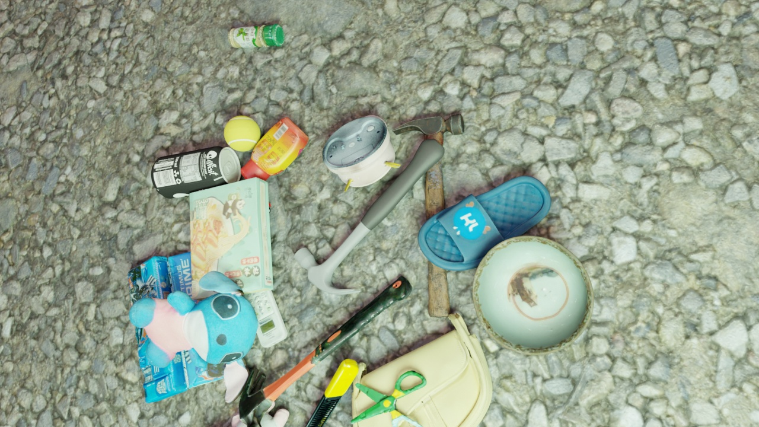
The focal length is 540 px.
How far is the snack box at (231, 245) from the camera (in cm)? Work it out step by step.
Edge pixels: (244, 179), (244, 293)
Actual span ≈ 19.8 cm
Span in pixels = 293 - 179 = 114 px
Depth = focal length * actual span / span in pixels = 540 * 19.8 / 114 = 93.8 cm
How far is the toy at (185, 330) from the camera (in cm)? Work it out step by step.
Edge pixels: (224, 275), (225, 401)
Actual span ≈ 20.5 cm
Span in pixels = sqrt((225 - 224)^2 + (401 - 275)^2) = 126 px
Depth = focal length * actual span / span in pixels = 540 * 20.5 / 126 = 87.9 cm
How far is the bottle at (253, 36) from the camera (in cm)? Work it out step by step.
Edge pixels: (228, 37), (284, 34)
Actual span ≈ 10.9 cm
Span in pixels = sqrt((284 - 228)^2 + (37 - 34)^2) = 56 px
Depth = focal length * actual span / span in pixels = 540 * 10.9 / 56 = 105.1 cm
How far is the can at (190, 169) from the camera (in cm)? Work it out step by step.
Edge pixels: (151, 180), (240, 162)
Actual span ≈ 16.6 cm
Span in pixels = sqrt((240 - 151)^2 + (180 - 162)^2) = 91 px
Depth = focal length * actual span / span in pixels = 540 * 16.6 / 91 = 98.5 cm
